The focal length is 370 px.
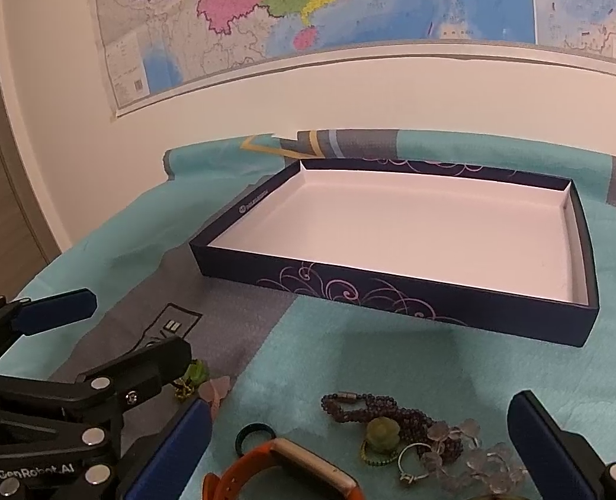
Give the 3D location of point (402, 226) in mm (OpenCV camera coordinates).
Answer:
(80, -21, 304)

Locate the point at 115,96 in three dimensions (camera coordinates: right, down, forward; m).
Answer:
(-0.430, -0.346, 0.670)

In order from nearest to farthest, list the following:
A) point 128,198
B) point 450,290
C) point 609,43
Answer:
point 450,290 < point 609,43 < point 128,198

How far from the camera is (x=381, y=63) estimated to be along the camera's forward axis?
1.289ft

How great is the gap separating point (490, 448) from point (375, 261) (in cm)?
16.4

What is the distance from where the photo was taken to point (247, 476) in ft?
0.468

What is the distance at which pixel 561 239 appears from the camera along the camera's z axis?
0.809ft

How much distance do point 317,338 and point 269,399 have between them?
51mm

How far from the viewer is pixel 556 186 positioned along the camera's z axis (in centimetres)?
28.1

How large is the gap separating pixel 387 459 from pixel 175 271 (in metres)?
0.257

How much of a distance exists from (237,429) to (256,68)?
0.476 meters

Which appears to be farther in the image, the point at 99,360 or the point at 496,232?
the point at 496,232

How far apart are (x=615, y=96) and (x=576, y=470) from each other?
15.88 inches

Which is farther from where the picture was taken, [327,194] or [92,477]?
[327,194]

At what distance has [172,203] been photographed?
1.619 feet

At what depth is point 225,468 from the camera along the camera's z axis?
153 mm

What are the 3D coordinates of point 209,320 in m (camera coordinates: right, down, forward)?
(-0.073, 0.050, 0.256)

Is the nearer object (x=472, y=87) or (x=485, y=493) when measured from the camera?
(x=485, y=493)

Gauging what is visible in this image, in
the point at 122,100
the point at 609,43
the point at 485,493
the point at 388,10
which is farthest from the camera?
the point at 122,100

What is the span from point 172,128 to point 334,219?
459 mm

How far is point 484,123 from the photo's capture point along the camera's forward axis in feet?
1.199

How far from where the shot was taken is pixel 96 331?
27.5 cm

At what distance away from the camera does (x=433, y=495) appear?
4.72 inches
